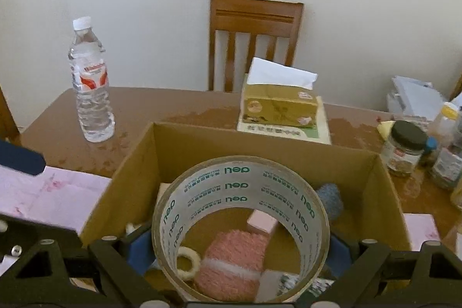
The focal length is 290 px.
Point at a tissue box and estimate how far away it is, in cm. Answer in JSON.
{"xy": [266, 104], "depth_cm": 48.8}
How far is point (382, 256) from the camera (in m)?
0.081
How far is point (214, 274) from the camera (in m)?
0.277
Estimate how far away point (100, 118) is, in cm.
46.0
